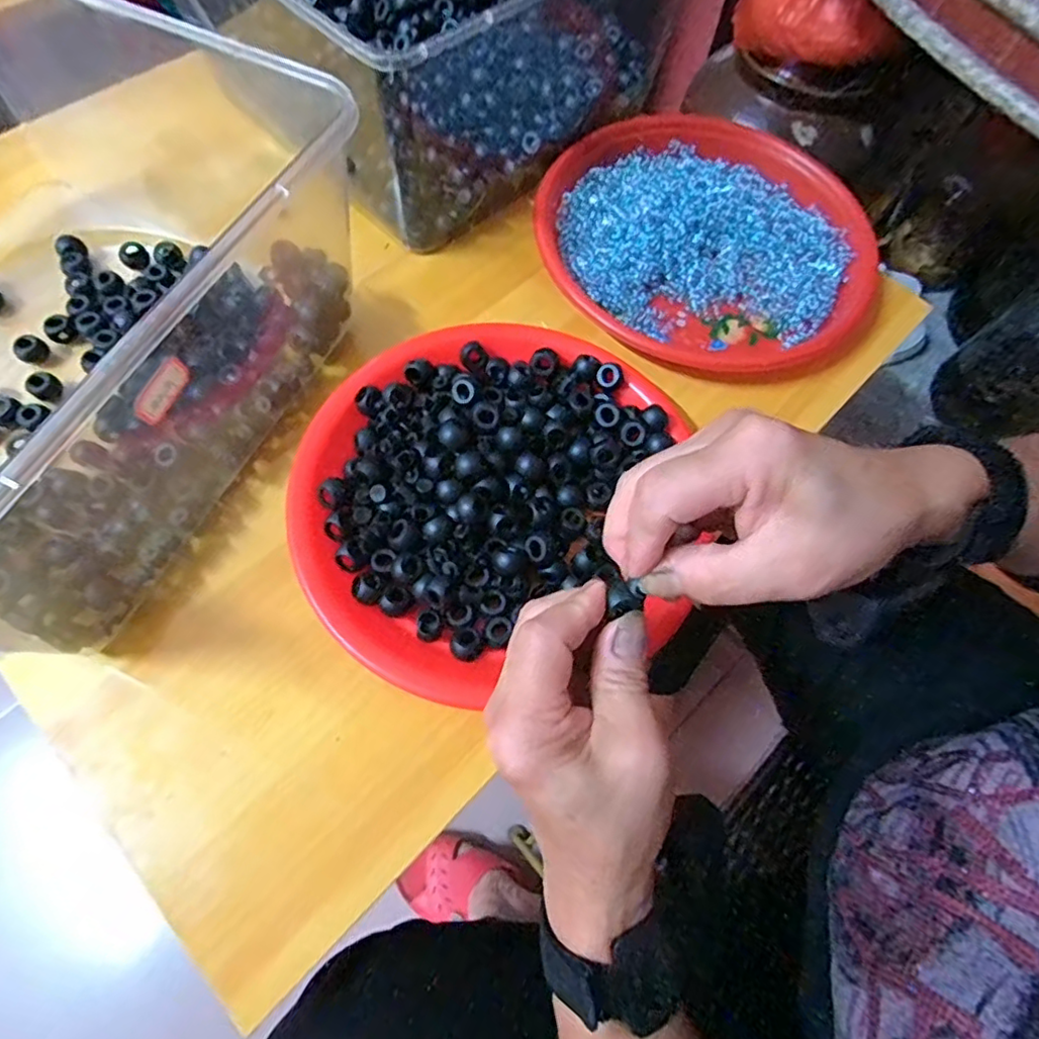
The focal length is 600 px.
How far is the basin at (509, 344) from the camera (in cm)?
34.3
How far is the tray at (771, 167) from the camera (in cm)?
43.9
